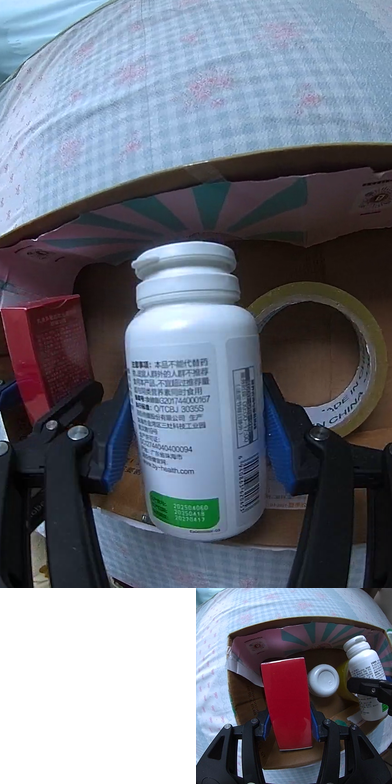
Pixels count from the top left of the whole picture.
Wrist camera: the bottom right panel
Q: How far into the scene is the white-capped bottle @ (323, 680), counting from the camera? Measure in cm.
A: 14.0 cm.
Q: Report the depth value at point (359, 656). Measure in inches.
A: 3.4 in.
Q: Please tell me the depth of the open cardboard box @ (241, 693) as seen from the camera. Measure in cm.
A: 9.7 cm.
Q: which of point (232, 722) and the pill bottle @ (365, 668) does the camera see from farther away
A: Point (232, 722).
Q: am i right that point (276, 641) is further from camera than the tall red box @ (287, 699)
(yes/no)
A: Yes.
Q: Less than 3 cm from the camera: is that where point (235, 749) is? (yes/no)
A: No.
